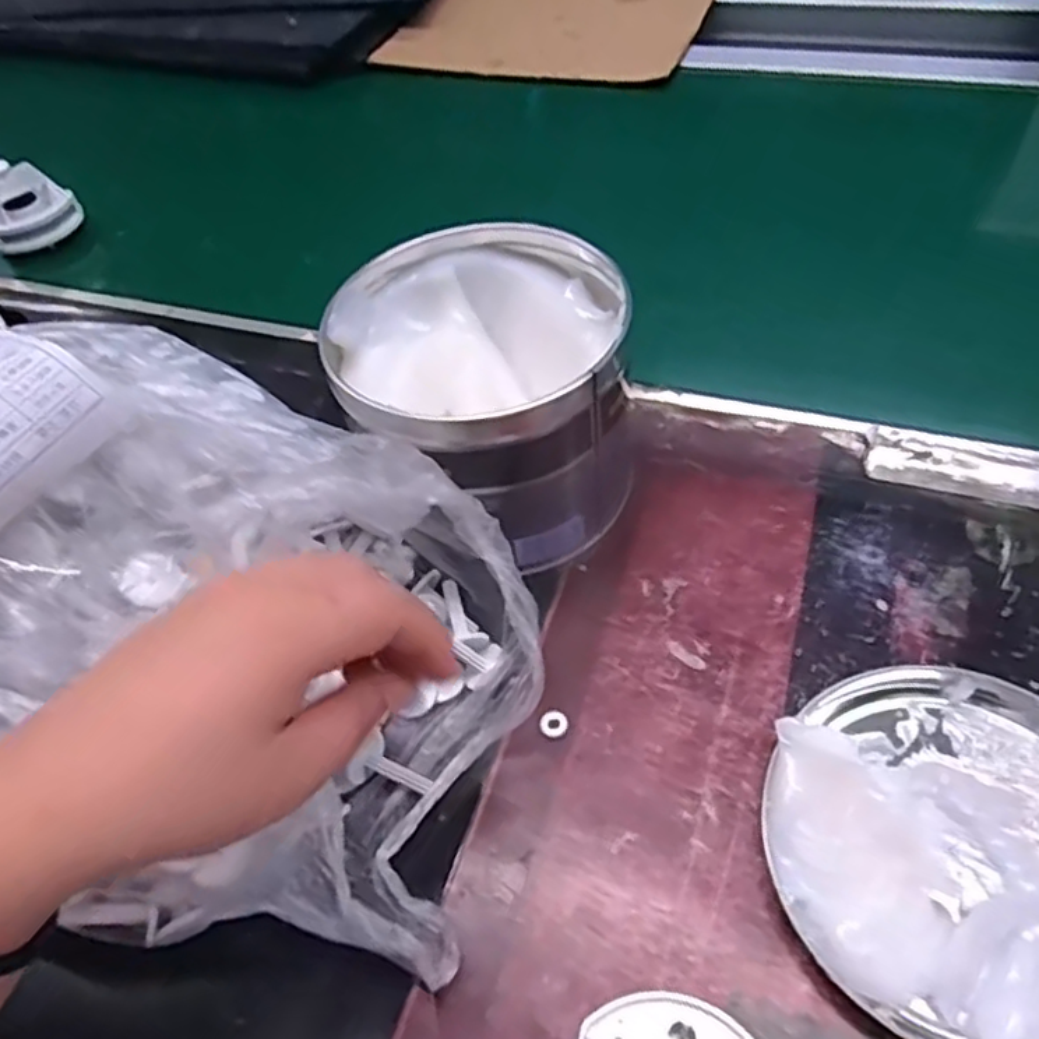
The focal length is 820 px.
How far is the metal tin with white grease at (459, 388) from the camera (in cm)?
37.6
